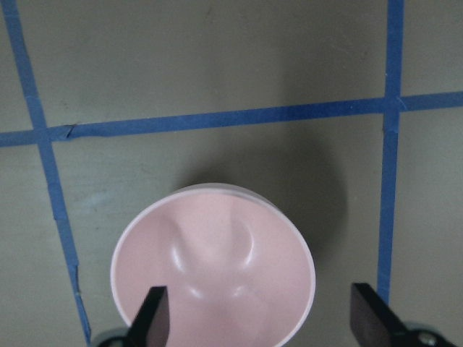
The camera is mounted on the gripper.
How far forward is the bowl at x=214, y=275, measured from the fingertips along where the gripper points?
Something like 8.7 cm.
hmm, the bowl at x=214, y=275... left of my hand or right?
Left, that's it.
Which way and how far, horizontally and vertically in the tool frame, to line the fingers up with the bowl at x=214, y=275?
The gripper should go 2.6 cm to the left and 2.6 cm down.
